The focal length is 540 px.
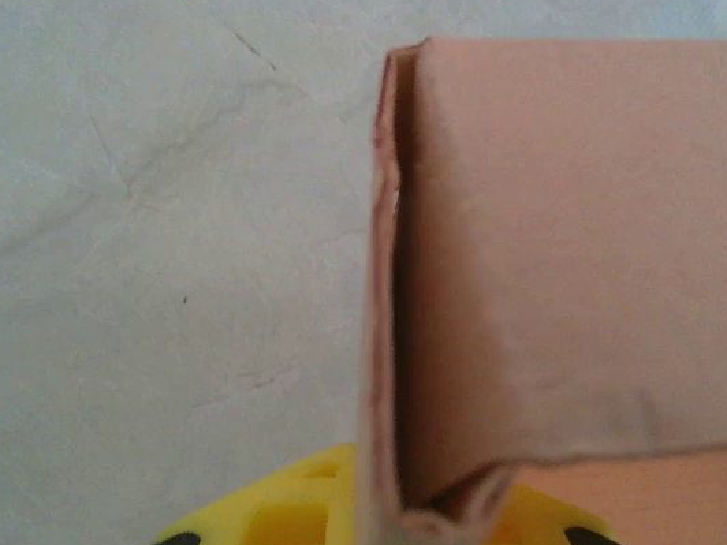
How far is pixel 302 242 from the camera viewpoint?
0.191 meters

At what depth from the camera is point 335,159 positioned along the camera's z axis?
0.203 m

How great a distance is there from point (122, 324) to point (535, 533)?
0.422 feet

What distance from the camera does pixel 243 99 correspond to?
18.3 centimetres

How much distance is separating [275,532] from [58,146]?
12.6cm

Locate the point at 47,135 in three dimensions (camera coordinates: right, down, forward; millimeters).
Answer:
(-86, -37, 147)

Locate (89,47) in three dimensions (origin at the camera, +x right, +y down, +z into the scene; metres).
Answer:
(-0.079, -0.065, 0.155)

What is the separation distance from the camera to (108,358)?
15.1cm

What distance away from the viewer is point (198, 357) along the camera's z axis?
0.544ft

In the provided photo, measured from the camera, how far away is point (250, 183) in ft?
0.595

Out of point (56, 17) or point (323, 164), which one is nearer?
point (56, 17)

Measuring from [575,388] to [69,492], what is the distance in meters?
0.151

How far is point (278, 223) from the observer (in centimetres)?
18.6

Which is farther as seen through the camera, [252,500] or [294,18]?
[294,18]

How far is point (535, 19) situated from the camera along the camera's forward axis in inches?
11.39

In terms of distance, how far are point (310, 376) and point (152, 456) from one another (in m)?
0.056

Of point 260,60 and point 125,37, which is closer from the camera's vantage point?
point 125,37

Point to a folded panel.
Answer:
[601, 241]
